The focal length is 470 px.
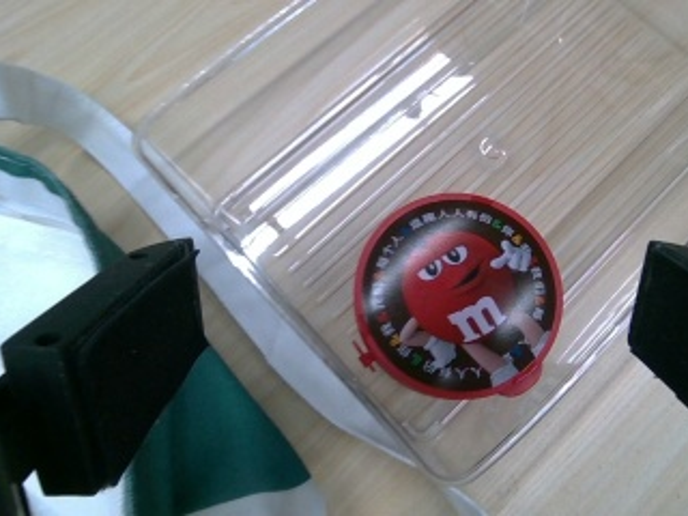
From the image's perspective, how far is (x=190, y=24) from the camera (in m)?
0.27

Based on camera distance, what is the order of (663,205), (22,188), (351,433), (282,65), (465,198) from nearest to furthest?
(465,198), (22,188), (351,433), (663,205), (282,65)

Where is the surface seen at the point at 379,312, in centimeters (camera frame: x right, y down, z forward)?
(1.1, 1.7, 14.1)

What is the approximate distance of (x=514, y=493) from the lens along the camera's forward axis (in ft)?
0.65

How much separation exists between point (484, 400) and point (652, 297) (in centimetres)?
13.5

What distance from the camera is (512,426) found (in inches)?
8.03

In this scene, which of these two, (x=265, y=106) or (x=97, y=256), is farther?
(x=265, y=106)

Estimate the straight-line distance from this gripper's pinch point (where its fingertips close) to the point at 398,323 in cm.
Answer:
3.4

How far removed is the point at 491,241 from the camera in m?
0.14

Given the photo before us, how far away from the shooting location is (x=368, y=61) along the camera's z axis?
256 mm

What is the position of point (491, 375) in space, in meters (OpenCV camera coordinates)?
(0.043, 0.034, 0.134)

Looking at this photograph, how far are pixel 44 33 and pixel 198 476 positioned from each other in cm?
25.7

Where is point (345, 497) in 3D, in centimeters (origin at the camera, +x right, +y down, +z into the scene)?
(0.1, 10.5, 20.3)

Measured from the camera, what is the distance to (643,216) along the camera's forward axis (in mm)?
223

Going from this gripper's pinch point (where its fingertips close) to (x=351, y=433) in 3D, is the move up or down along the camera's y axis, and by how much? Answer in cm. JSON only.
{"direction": "down", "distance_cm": 7.4}

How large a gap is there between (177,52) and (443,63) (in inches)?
5.82

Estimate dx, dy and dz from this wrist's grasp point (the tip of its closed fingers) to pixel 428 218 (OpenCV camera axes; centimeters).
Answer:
(0.8, -1.5, 3.6)

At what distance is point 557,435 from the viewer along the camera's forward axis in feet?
0.66

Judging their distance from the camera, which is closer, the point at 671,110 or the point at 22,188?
the point at 22,188

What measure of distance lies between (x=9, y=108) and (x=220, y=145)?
89 millimetres

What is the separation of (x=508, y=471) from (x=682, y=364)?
5.61 inches

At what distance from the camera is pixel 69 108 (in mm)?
236

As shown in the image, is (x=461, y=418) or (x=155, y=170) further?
(x=155, y=170)

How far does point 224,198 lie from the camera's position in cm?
24.2

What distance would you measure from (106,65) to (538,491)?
308 mm

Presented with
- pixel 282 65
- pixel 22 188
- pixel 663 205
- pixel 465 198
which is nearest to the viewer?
pixel 465 198

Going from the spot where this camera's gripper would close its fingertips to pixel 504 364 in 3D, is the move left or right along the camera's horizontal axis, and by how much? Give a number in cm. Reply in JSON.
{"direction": "right", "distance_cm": 2.8}
